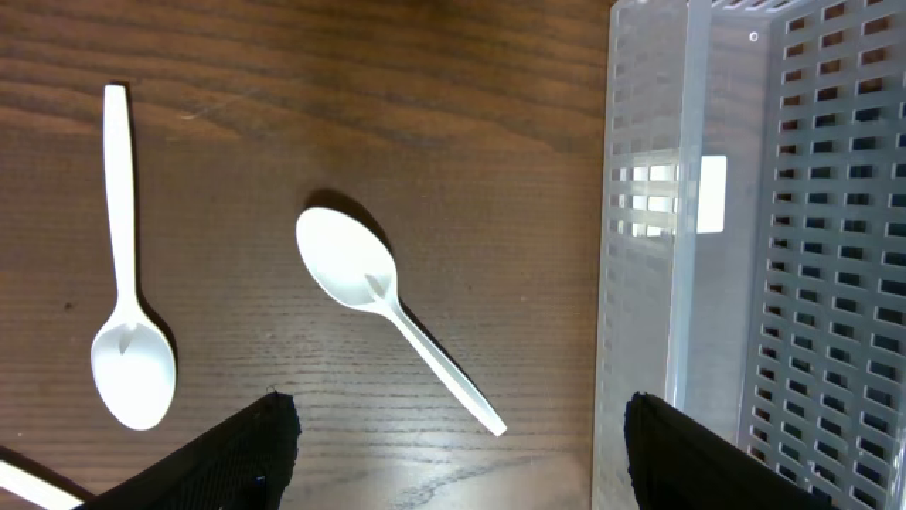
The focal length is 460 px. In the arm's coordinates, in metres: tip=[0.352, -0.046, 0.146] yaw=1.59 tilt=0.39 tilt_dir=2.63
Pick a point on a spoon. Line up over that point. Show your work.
Spoon: at (347, 257)
Going straight down, the gripper lands at: (396, 284)
Gap right in the image ≈ -0.025 m
Gap up in the image ≈ 0.015 m
Image right, in the arm's axes = (cos(yaw), sin(yaw)) = (cos(1.59), sin(1.59)) = (-0.019, 1.000)
Image up, in the arm's axes = (-sin(yaw), cos(yaw)) = (-1.000, -0.019)
Move = gap right × image right + gap up × image up = -0.025 × (-0.019, 1.000) + 0.015 × (-1.000, -0.019) = (-0.015, -0.025) m
New position = tip + move = (0.352, -0.046) + (-0.015, -0.025) = (0.337, -0.071) m
Length of the move = √((-0.015)² + (-0.025)²) = 0.029 m
Already lined up (within 0.02 m)? 0.029 ≥ 0.02, so no
